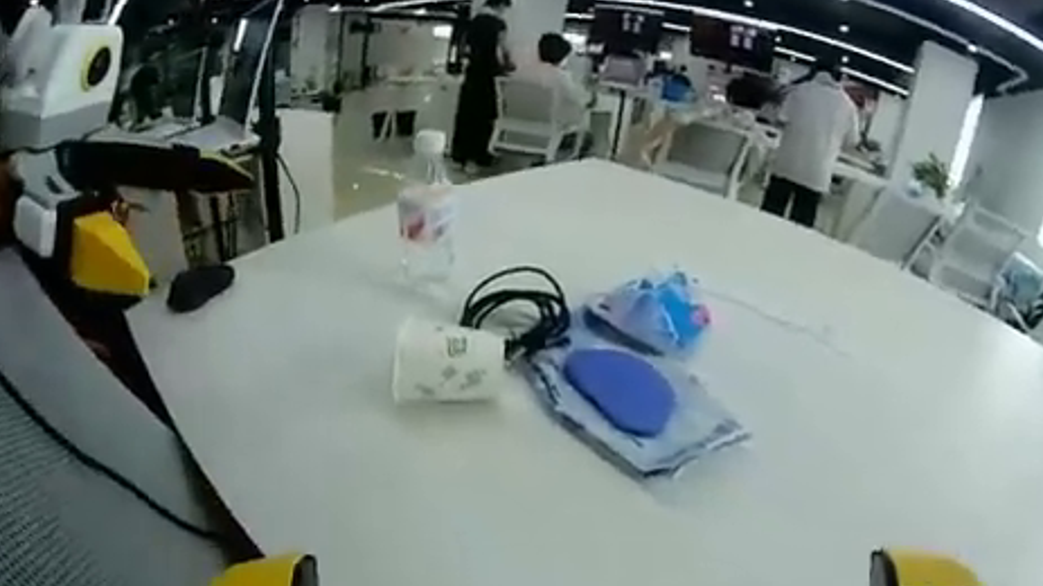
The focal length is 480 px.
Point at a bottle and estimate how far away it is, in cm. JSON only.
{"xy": [429, 201], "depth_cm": 45.4}
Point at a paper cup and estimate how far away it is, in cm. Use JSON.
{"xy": [442, 363], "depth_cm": 34.1}
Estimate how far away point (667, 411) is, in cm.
38.8
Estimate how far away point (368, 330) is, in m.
0.437
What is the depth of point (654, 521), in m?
0.307
